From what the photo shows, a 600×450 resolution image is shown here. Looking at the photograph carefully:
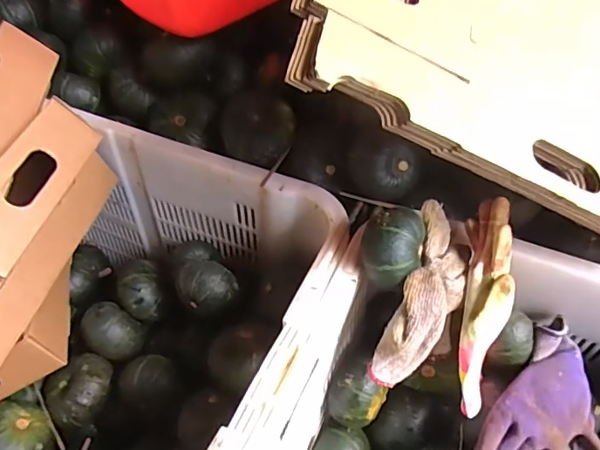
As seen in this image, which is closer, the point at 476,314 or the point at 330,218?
the point at 476,314

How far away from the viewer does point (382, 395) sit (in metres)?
0.550

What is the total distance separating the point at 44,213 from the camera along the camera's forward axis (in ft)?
1.664

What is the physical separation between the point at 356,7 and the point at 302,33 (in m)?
0.048

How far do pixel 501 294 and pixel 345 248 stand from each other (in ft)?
0.520

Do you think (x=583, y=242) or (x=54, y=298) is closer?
(x=583, y=242)

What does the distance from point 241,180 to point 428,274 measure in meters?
0.261

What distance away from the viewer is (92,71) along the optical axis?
2.333 ft

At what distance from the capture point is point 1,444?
1.799ft

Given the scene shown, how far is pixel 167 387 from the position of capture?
610 mm

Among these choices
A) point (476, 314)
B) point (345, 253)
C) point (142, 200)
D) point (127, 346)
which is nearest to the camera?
point (476, 314)

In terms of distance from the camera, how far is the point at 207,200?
0.662 m

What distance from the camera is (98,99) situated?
0.717 metres

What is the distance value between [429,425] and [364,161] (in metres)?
0.307

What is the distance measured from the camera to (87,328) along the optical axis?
0.646 m

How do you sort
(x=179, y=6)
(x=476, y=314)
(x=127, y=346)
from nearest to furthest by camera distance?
(x=476, y=314)
(x=179, y=6)
(x=127, y=346)

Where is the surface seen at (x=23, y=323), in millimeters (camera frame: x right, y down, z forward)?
(-319, 113, 563)

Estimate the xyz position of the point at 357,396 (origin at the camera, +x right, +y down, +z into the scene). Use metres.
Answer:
(0.063, 0.189, 0.539)

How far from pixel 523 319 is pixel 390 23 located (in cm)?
33.0

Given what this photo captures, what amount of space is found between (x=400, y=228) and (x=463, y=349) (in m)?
0.127

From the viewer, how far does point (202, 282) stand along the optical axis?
0.604 meters

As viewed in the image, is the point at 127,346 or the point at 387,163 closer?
the point at 387,163

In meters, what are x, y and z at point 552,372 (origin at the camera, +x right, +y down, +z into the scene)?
(0.259, 0.151, 0.501)
